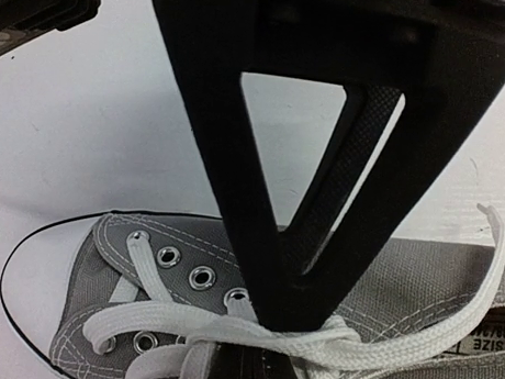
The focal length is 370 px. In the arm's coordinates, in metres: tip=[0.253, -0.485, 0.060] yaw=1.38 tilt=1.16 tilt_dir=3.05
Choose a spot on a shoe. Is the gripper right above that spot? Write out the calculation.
Shoe: at (139, 324)
Where the gripper would land: (289, 361)
Gap right in the picture ≈ -0.035 m
Gap up in the picture ≈ 0.003 m
Picture right, in the arm's axes = (cos(yaw), sin(yaw)) = (cos(1.38), sin(1.38)) = (0.190, 0.982)
Picture up, in the arm's axes = (-sin(yaw), cos(yaw)) = (-0.982, 0.190)
Move = gap right · picture right + gap up · picture up = -0.035 · (0.190, 0.982) + 0.003 · (-0.982, 0.190) = (-0.010, -0.034) m
Goal = tip + move = (0.253, -0.485) + (-0.010, -0.034) = (0.243, -0.519) m
Distance to move = √((-0.010)² + (-0.034)²) = 0.035 m
Lined up (within 0.02 m)? 0.035 ≥ 0.02, so no
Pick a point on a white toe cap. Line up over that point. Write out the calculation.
White toe cap: at (35, 280)
Where the gripper would land: (289, 361)
Gap right in the picture ≈ -0.100 m
Gap up in the picture ≈ 0.022 m
Picture right, in the arm's axes = (cos(yaw), sin(yaw)) = (cos(1.38), sin(1.38)) = (0.190, 0.982)
Picture up, in the arm's axes = (-sin(yaw), cos(yaw)) = (-0.982, 0.190)
Move = gap right · picture right + gap up · picture up = -0.100 · (0.190, 0.982) + 0.022 · (-0.982, 0.190) = (-0.041, -0.094) m
Goal = tip + move = (0.253, -0.485) + (-0.041, -0.094) = (0.212, -0.579) m
Distance to move = √((-0.041)² + (-0.094)²) = 0.103 m
Lined up before moving (within 0.02 m)? 0.103 ≥ 0.02, so no
